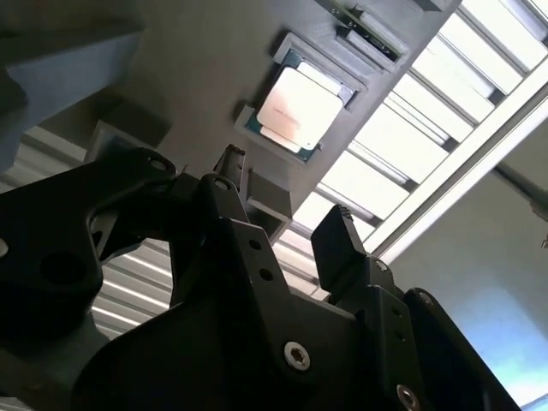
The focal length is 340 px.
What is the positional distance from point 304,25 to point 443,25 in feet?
0.279

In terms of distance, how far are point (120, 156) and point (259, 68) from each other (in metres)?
0.130

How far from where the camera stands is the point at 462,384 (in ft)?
0.281

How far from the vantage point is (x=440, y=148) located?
24.3cm

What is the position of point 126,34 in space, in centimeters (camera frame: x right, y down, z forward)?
(-7.4, -8.6, 16.9)

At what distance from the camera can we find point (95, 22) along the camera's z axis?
18.8 centimetres

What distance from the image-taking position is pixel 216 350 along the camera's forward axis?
0.067m

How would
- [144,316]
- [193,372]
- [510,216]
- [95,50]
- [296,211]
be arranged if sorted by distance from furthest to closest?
[510,216], [144,316], [296,211], [95,50], [193,372]

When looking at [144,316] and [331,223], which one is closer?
[331,223]

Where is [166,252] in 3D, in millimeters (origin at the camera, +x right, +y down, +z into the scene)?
(-91, 40, 288)

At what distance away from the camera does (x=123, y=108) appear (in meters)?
0.206

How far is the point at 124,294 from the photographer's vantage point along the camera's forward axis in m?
0.310

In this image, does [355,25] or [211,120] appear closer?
[355,25]

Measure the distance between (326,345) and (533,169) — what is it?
54.6 centimetres

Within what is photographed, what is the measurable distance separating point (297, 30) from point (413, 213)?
0.166 m

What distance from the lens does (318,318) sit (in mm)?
83

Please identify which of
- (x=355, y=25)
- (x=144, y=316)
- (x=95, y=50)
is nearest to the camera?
(x=95, y=50)

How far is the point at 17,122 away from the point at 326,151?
179mm

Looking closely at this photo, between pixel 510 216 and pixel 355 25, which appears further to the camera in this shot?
pixel 510 216

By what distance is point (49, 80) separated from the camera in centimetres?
10.9

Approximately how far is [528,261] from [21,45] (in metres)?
1.743

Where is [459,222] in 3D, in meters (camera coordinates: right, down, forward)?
(0.707, 0.066, 1.279)

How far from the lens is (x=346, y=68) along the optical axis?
0.203 m
